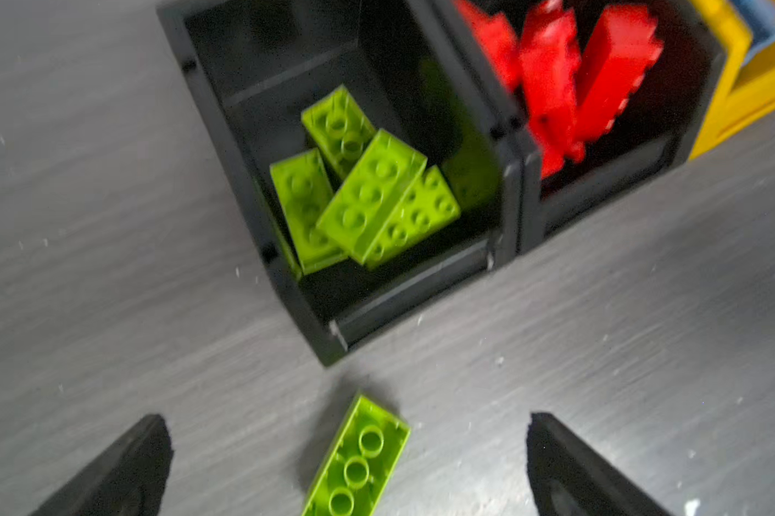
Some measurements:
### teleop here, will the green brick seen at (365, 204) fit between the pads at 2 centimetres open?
No

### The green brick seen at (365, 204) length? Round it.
6 centimetres

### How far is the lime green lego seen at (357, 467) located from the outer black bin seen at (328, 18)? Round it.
24 centimetres

